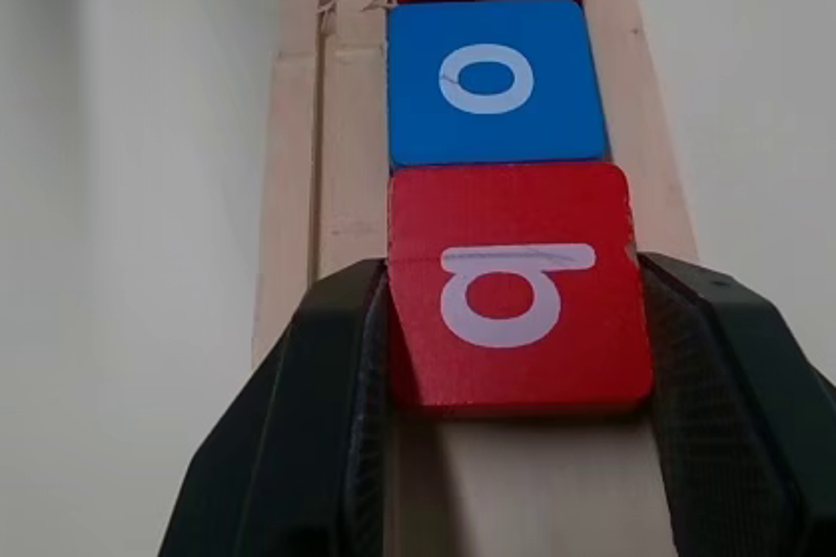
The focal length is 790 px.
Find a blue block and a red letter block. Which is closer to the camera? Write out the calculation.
Blue block: pixel (493, 84), depth ≈ 11.6 cm
Red letter block: pixel (515, 284), depth ≈ 9.5 cm
Comparison: 9.5 < 11.6
Closer: red letter block
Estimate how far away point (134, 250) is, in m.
0.12
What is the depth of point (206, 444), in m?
0.07
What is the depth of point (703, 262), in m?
0.12
